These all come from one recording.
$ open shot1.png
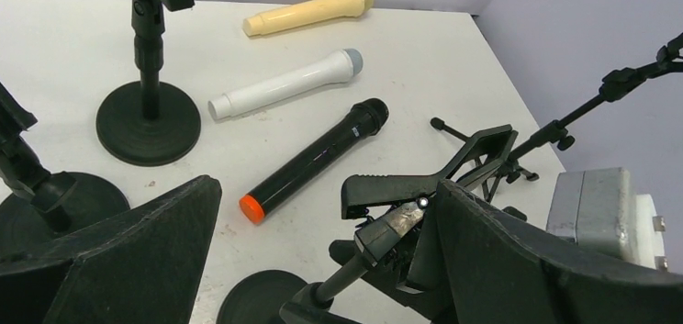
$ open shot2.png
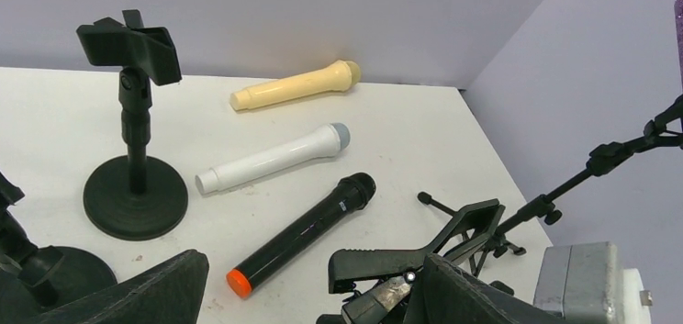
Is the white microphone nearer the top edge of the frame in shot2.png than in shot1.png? No
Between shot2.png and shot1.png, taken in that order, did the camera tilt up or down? Down
